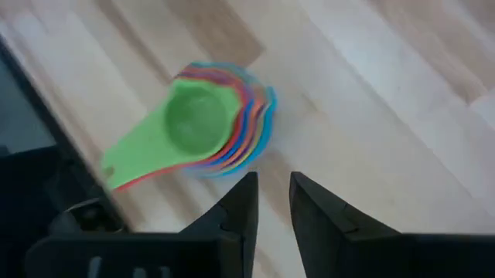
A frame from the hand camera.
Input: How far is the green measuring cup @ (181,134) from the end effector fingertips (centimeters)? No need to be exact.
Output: 10
